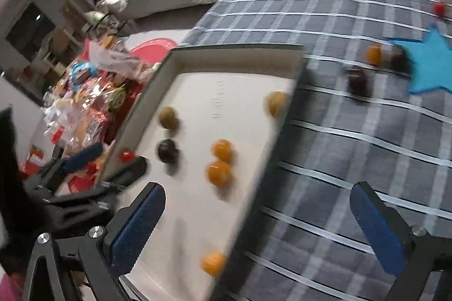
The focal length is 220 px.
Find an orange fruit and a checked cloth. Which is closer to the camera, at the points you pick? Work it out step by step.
Orange fruit: at (218, 173), depth ≈ 19.1 cm
Checked cloth: at (386, 163), depth ≈ 16.0 cm
Compare the depths: 16.0 < 19.1
Closer: checked cloth
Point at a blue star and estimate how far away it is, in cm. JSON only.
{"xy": [438, 66], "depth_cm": 17.6}
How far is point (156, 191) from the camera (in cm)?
9.9
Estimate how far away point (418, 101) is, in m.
0.169
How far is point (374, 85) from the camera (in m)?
0.198
